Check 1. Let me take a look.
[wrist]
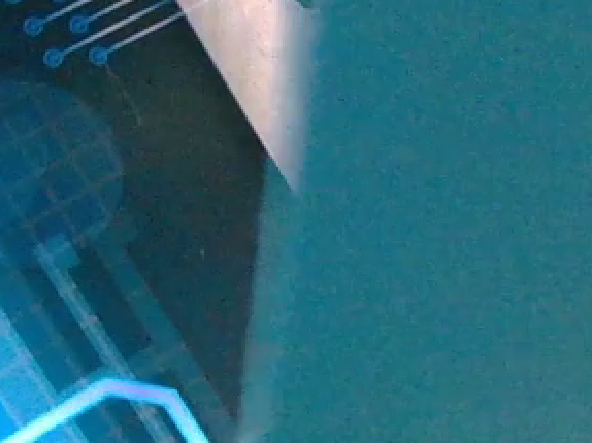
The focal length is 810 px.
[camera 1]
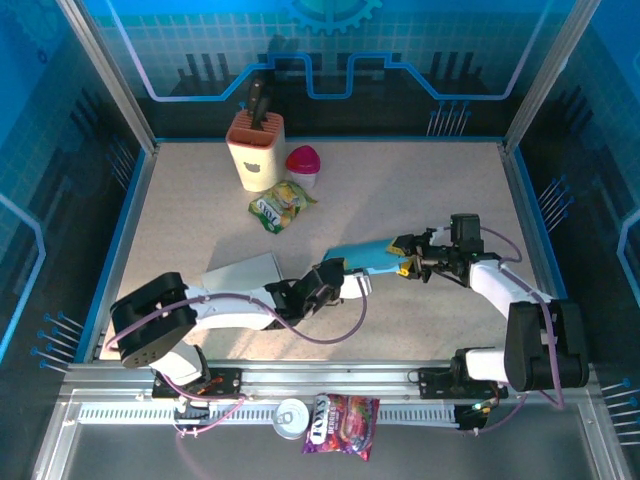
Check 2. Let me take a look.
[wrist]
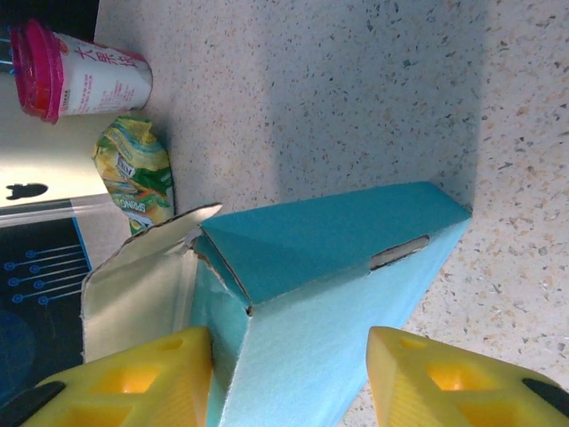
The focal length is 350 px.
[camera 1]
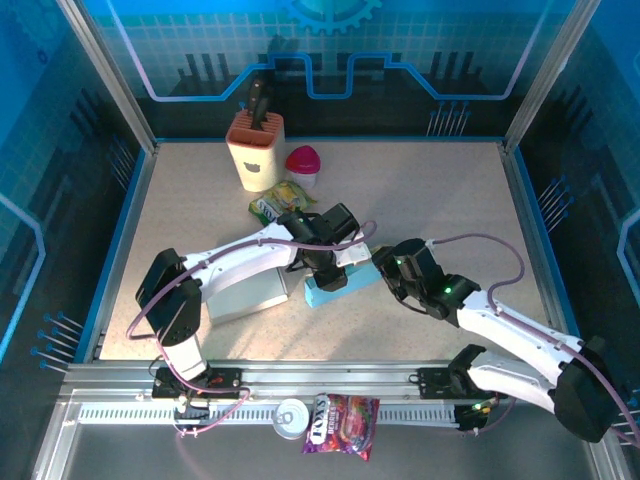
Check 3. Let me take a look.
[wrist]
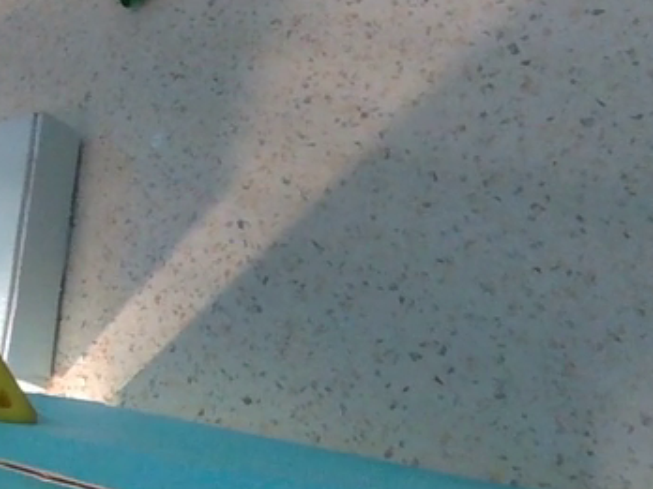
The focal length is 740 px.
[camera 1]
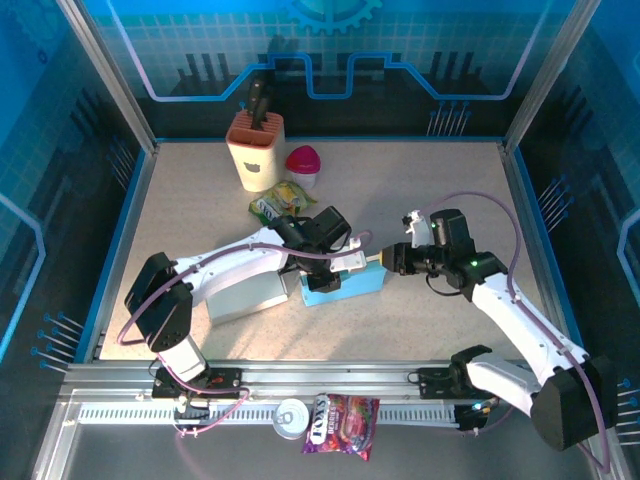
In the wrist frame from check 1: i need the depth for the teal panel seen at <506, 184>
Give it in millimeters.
56 millimetres.
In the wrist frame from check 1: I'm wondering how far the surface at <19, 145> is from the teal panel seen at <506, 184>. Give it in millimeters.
834 millimetres.
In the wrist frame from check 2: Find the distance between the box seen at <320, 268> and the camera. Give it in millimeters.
86 millimetres.
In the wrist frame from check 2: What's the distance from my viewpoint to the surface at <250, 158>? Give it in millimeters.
276 millimetres.
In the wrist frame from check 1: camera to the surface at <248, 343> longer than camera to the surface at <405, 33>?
Yep.
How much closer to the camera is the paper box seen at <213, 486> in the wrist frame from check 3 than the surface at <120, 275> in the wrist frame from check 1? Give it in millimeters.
723 millimetres.
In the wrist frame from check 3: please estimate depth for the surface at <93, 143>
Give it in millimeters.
372 millimetres.
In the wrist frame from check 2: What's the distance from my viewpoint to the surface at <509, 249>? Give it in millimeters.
151 millimetres.
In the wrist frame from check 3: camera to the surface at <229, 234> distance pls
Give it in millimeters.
311 millimetres.
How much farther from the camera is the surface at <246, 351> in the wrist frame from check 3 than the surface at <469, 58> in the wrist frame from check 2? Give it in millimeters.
139 millimetres.
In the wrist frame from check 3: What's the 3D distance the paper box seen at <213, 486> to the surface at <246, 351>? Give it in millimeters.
175 millimetres.
